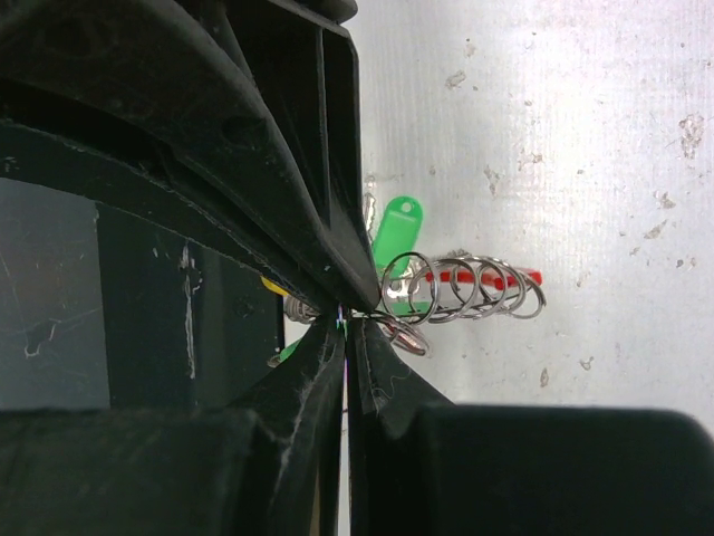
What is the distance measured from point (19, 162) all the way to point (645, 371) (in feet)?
0.945

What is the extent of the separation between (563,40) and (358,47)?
11.2cm

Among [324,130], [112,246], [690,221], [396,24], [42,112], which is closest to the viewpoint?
[42,112]

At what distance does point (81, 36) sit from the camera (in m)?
0.058

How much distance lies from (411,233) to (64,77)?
0.229 metres

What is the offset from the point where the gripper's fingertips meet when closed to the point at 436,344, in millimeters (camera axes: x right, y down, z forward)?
(51, 27, 138)

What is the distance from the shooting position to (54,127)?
77 mm

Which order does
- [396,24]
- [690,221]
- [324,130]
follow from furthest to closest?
[396,24]
[690,221]
[324,130]

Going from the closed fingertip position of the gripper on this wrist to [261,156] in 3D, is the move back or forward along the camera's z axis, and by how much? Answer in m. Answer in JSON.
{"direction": "back", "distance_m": 0.056}

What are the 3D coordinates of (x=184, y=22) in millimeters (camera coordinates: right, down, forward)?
(-23, -32, 63)

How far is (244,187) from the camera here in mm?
100

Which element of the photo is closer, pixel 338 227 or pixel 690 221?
pixel 338 227

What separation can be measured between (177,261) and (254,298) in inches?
2.37

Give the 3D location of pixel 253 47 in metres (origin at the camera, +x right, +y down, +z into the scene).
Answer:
(-0.024, -0.051, 0.111)

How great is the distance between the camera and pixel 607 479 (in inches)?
1.23

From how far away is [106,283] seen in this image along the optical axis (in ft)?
1.114

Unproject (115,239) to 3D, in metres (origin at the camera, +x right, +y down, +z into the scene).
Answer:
(-0.168, -0.020, 0.334)

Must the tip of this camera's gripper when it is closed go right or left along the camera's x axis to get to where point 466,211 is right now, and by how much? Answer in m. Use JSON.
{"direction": "right", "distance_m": 0.066}

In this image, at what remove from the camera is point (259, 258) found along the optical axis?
121 millimetres

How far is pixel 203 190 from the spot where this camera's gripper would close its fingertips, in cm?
6.4

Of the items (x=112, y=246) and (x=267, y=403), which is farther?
(x=112, y=246)

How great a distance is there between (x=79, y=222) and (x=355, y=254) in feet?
0.927

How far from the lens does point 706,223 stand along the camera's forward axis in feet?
0.809

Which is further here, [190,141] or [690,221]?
[690,221]

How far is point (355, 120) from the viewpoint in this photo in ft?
0.452

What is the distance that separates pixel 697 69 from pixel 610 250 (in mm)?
98

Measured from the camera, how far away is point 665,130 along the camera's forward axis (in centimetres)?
24.7
